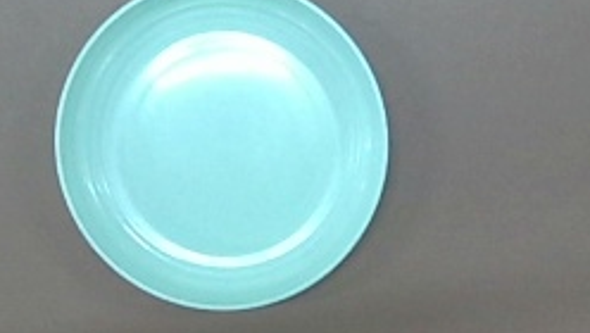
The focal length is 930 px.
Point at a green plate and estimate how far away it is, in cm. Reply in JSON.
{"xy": [224, 143], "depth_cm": 56.7}
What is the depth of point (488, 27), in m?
0.562
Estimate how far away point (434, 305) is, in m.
0.588
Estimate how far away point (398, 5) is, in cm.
56.1
